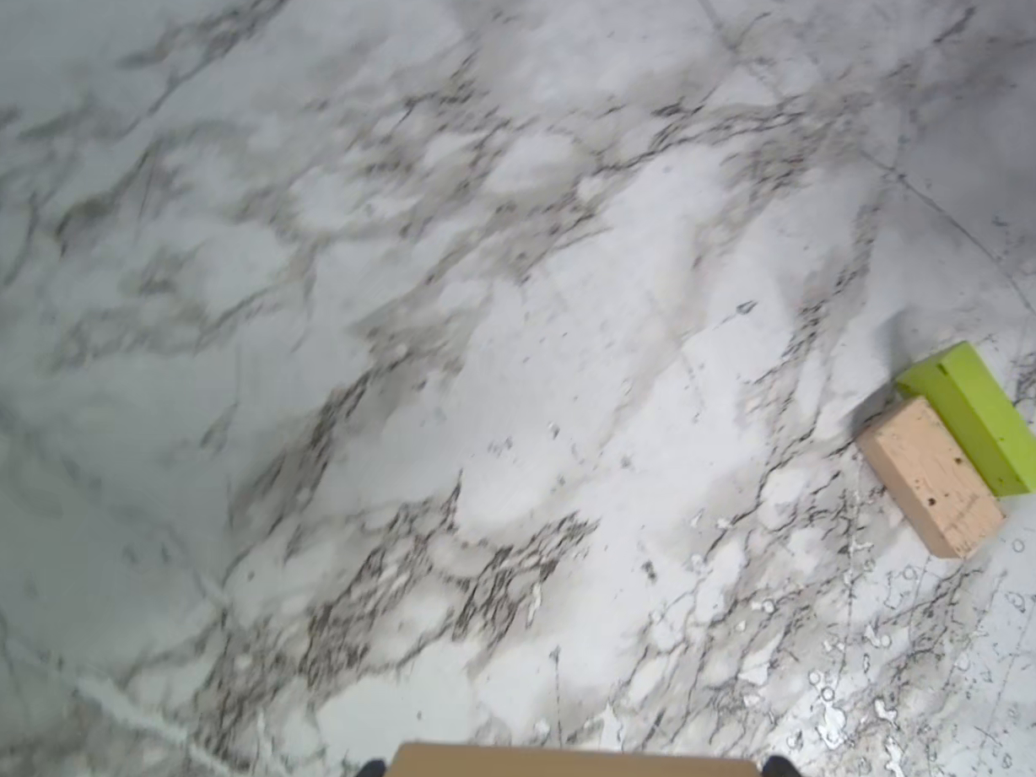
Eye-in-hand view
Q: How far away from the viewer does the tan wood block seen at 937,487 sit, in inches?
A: 9.1
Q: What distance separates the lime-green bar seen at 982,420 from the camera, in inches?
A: 8.8
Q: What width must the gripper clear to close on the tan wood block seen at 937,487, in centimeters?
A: 3.3
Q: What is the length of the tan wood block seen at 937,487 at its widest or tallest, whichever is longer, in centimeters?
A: 6.2
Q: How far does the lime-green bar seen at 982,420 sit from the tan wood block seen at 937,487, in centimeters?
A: 2.9
